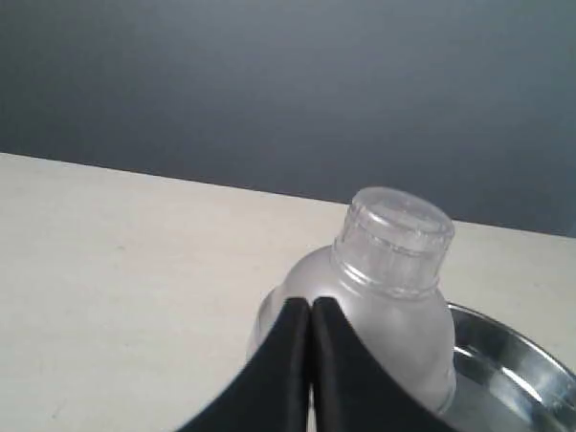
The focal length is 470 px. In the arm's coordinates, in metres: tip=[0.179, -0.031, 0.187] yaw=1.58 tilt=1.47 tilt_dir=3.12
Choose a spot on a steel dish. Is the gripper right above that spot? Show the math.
Steel dish: at (537, 383)
Going straight down, the gripper lands: below the image
Error right in the image ≈ 0.281 m
Error up in the image ≈ 0.232 m
Image right, in the arm's axes = (cos(yaw), sin(yaw)) = (cos(1.58), sin(1.58)) = (-0.009, 1.000)
Image up, in the arm's axes = (-sin(yaw), cos(yaw)) = (-1.000, -0.009)
Move = error right × image right + error up × image up = 0.281 × (-0.009, 1.000) + 0.232 × (-1.000, -0.009) = (-0.235, 0.279) m
New position = tip + move = (0.179, -0.031) + (-0.235, 0.279) = (-0.056, 0.248) m
Distance to move = √((-0.235)² + 0.279²) = 0.365 m
Lined up (within 0.02 m)? 0.365 ≥ 0.02, so no
